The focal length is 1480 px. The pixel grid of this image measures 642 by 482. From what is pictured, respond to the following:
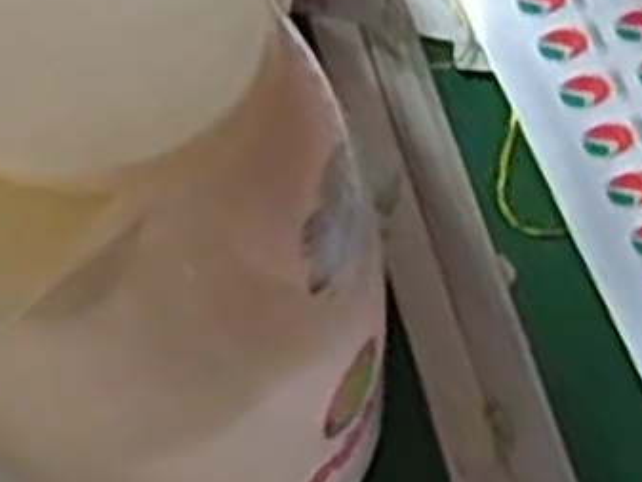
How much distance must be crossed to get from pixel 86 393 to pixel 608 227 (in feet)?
0.81

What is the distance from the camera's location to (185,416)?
1.203 ft

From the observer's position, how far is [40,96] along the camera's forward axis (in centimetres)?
31.5

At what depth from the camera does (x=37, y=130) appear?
0.31m

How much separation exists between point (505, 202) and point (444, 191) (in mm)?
22

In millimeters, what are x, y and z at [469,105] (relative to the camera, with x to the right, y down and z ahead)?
(56, -52, 561)

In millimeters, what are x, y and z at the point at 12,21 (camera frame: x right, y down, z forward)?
(-69, -49, 326)

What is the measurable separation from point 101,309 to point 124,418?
0.04 meters

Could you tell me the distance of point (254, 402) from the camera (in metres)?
0.38

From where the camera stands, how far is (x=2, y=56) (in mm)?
320

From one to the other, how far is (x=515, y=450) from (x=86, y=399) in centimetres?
18.7

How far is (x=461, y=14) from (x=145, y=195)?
288mm

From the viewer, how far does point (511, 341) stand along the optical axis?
0.51 m

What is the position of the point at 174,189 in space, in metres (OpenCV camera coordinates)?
(-0.032, -0.011, 0.321)

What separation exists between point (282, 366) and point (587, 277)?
180 millimetres

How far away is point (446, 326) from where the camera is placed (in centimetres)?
51.7

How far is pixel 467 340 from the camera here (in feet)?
1.68

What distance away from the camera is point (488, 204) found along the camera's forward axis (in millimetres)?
540

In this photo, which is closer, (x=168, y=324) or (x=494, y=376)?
(x=168, y=324)
